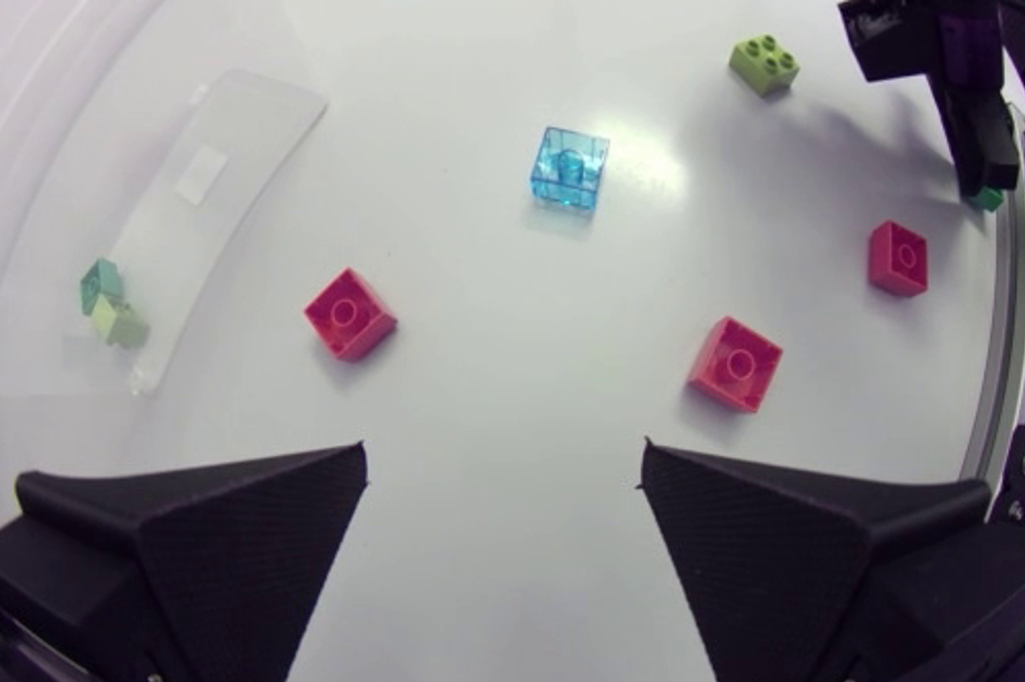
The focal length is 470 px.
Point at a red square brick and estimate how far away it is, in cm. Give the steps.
Location: (352, 315)
Endpoints: (322, 290), (375, 348)
Size in pixels = sqrt((375 - 322)^2 + (348 - 290)^2) = 79 px
True size ≈ 3.8 cm
Distance = focal length * true size / size in pixels = 470 * 3.8 / 79 = 22.6 cm
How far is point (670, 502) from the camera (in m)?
0.093
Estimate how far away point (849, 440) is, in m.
0.186
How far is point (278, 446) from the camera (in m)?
0.224
